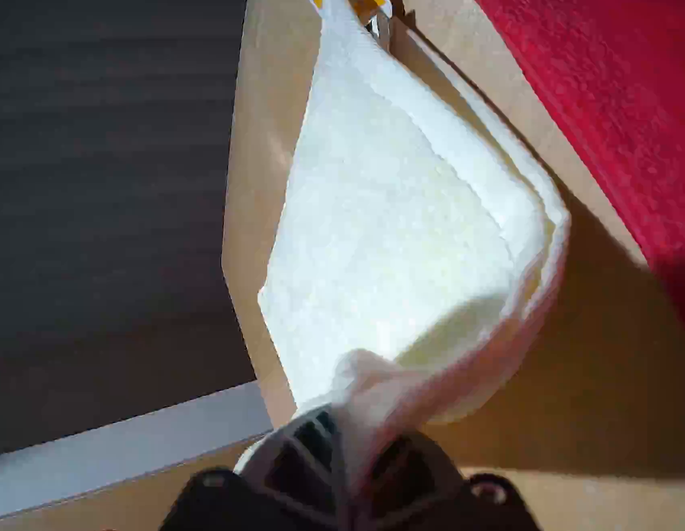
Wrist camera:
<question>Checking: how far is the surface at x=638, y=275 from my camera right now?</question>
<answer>It's roughly 10.2 centimetres from the lens.</answer>
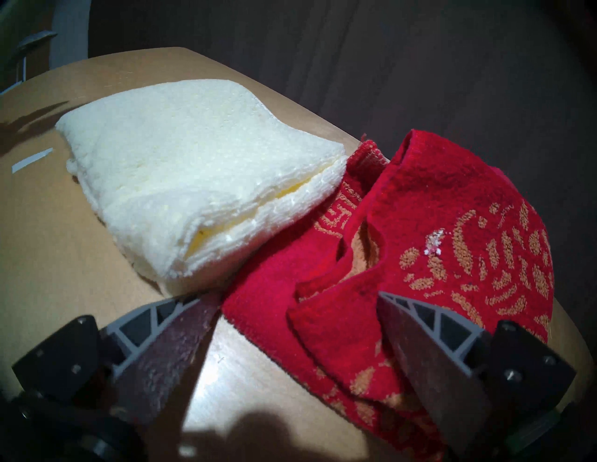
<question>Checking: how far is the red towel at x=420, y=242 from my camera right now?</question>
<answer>It's roughly 12.9 centimetres from the lens.</answer>
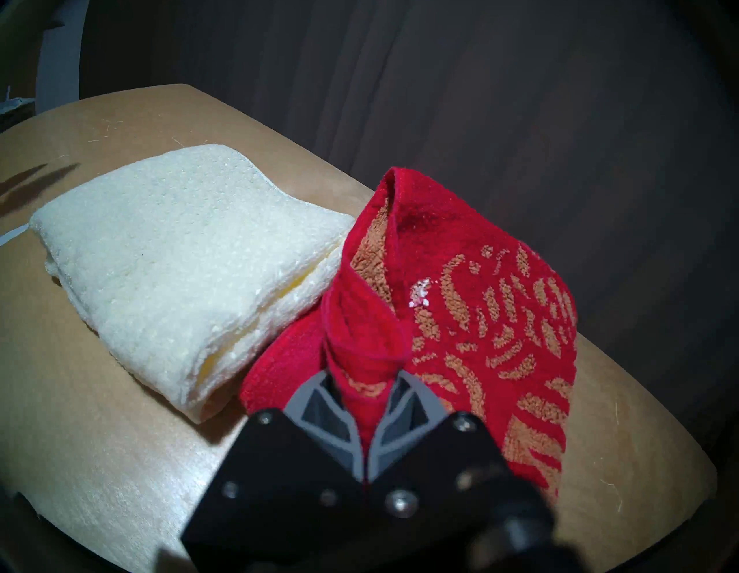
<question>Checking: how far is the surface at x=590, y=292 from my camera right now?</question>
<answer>It's roughly 71.8 centimetres from the lens.</answer>
